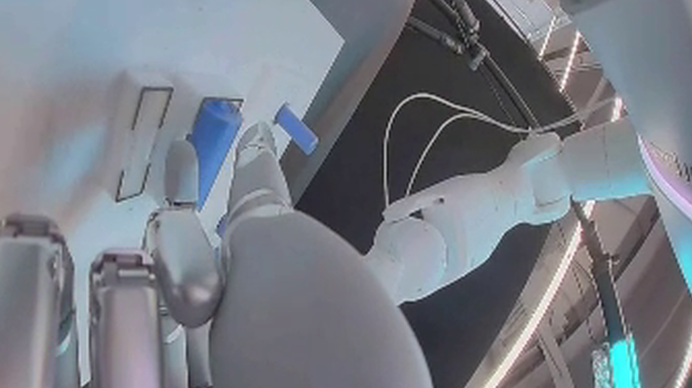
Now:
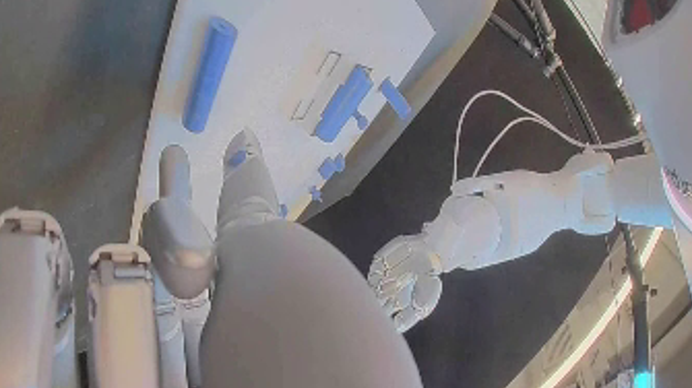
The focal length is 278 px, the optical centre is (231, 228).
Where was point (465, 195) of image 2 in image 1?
[401, 218]
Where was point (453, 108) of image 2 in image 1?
[375, 125]
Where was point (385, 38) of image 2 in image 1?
[266, 55]
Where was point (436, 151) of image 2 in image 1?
[363, 173]
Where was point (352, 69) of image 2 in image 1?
[202, 109]
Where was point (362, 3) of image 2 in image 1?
[203, 3]
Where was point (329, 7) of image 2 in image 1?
[129, 18]
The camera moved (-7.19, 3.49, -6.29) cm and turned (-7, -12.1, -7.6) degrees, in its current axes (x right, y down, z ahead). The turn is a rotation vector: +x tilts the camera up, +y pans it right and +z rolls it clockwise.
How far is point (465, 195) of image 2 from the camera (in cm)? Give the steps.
Same point in image 1: (401, 218)
Lens distortion: too large to triangulate
Estimated depth ~ 34.6 cm
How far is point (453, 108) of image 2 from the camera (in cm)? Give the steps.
Same point in image 1: (375, 125)
Lens distortion: too large to triangulate
Estimated depth ~ 61.5 cm
